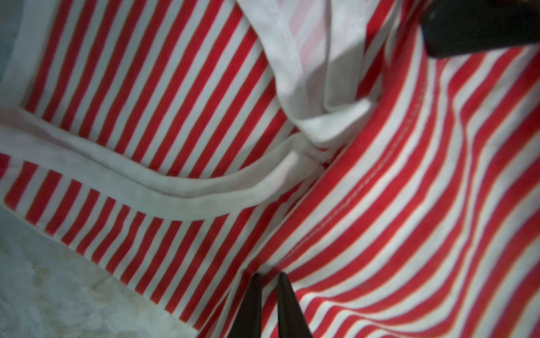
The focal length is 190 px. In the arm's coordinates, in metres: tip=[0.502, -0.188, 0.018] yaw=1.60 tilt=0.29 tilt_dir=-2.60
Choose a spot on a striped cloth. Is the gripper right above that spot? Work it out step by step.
Striped cloth: at (402, 237)
Where the gripper would land: (265, 282)
Error right in the picture: about 0.064 m
Error up in the picture: about 0.023 m
Picture right, in the arm's axes = (cos(yaw), sin(yaw)) = (cos(1.60), sin(1.60)) = (-0.029, 1.000)
Picture up, in the arm's axes = (-sin(yaw), cos(yaw)) = (-1.000, -0.029)
Move = error right * picture right + error up * picture up = 0.064 * (-0.029, 1.000) + 0.023 * (-1.000, -0.029) = (-0.025, 0.063) m
New position = tip + move = (0.502, -0.188) + (-0.025, 0.063) = (0.477, -0.125) m
Distance to move = sqrt((-0.025)^2 + 0.063^2) = 0.068 m
Lined up (within 0.02 m)? 0.068 >= 0.02, so no
